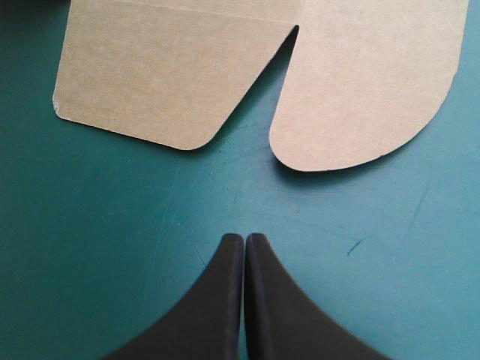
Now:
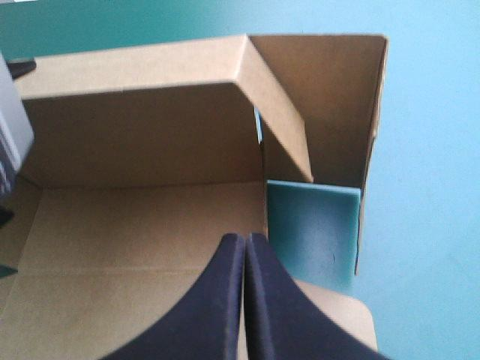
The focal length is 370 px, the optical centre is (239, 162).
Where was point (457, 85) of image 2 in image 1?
out of view
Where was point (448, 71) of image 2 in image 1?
out of view
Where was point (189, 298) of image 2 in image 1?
on the gripper
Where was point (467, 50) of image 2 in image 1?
out of view
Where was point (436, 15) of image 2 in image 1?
out of view
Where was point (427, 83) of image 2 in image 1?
out of view
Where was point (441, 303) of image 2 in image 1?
out of view
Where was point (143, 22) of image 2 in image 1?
out of view
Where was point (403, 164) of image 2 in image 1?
out of view
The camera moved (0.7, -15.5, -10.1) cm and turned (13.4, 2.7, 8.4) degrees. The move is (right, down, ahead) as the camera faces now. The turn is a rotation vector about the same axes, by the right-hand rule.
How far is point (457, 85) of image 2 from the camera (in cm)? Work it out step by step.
Match in image 1: out of view, so can't triangulate
Estimated depth ≈ 45.7 cm
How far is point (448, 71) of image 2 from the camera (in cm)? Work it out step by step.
Match in image 1: out of view, so can't triangulate
Estimated depth ≈ 47.0 cm
